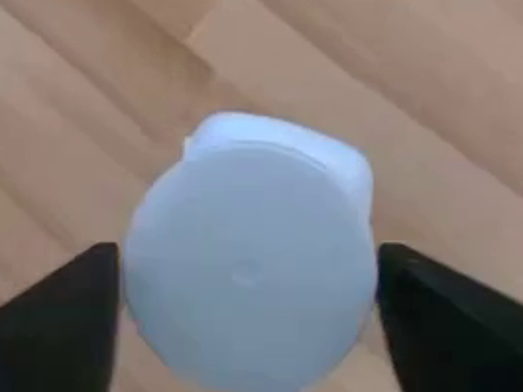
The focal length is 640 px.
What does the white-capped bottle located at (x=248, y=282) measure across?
around 4.1 cm

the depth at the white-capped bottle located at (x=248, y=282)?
around 10.4 cm

